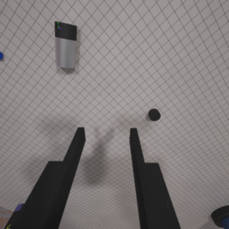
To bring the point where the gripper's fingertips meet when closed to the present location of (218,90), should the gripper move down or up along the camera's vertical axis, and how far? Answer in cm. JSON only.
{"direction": "up", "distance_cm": 6.3}

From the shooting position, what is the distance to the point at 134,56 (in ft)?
0.637

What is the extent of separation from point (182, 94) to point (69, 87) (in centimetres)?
18.4

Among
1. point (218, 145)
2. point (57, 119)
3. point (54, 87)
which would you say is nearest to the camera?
point (54, 87)

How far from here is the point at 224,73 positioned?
0.205 metres

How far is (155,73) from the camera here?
0.205 metres

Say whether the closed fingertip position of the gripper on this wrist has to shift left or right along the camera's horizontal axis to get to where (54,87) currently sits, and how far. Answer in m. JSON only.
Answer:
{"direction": "left", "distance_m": 0.087}

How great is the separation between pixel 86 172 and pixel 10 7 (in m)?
0.310

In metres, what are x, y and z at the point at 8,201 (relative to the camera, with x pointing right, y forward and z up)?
(-0.291, 0.368, -0.238)

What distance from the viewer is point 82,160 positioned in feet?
0.965

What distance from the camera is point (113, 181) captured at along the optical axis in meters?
0.328

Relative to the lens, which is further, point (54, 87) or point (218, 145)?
point (218, 145)

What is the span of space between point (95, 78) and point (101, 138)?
0.381 feet

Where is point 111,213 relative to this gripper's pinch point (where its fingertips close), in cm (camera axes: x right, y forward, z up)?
(0.0, 22.6, -26.8)

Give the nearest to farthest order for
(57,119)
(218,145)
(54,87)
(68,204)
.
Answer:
(54,87) < (57,119) < (218,145) < (68,204)

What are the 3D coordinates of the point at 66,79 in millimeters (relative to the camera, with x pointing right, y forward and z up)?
(-76, 210, 54)

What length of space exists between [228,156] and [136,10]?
0.333 m

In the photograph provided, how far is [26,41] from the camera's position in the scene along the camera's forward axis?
0.184 m

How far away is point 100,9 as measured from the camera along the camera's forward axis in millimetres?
168

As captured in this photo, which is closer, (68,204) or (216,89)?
(216,89)

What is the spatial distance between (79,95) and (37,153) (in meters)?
0.168

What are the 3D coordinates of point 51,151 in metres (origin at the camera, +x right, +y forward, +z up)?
(-0.132, 0.281, -0.078)

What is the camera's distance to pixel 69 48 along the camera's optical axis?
16.8 centimetres

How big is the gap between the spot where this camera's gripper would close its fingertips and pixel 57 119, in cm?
12.0

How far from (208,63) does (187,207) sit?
15.57 inches

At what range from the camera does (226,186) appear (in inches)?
13.31
